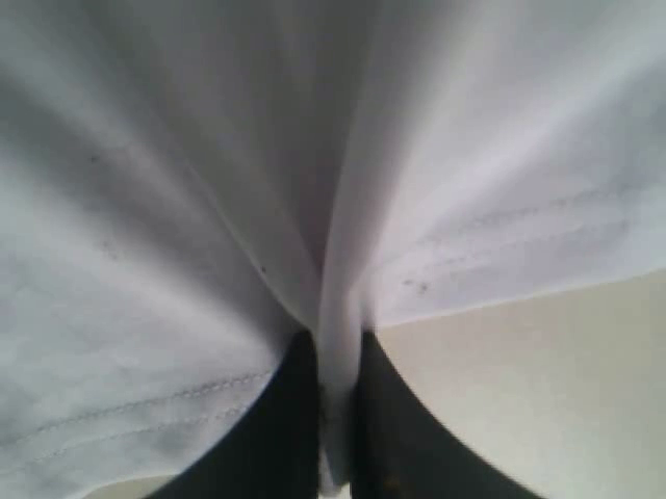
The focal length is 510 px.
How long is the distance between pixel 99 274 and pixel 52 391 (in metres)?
0.035

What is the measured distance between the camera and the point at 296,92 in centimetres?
10.0

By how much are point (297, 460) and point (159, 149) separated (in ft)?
0.216

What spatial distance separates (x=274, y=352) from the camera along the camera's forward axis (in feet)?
0.389

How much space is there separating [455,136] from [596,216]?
0.120ft

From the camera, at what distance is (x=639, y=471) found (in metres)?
0.128

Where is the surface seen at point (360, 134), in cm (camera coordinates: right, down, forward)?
(0.6, -2.0, 10.3)

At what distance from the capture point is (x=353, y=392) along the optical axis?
0.297 ft

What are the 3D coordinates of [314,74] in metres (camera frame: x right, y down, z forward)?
(-0.003, -0.030, 0.099)

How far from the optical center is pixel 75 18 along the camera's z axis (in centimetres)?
9.2

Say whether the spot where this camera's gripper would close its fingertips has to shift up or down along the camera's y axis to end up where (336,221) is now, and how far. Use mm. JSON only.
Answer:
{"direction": "up", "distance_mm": 36}

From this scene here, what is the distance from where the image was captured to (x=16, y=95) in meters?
0.095

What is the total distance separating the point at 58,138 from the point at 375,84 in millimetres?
62

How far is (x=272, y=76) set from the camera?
9.9 cm

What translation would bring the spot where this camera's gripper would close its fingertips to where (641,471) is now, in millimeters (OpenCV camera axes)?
(75, 26, 8)

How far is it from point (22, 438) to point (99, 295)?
0.048 m

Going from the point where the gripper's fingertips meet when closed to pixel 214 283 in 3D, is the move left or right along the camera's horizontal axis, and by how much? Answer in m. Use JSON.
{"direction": "left", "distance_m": 0.027}

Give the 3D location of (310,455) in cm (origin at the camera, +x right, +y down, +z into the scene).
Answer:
(-0.3, 3.1, 7.1)

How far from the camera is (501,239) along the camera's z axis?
4.49 inches

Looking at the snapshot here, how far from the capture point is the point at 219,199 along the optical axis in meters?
0.108

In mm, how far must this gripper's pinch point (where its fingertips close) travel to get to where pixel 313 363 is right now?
23

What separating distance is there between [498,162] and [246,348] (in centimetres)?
7.0
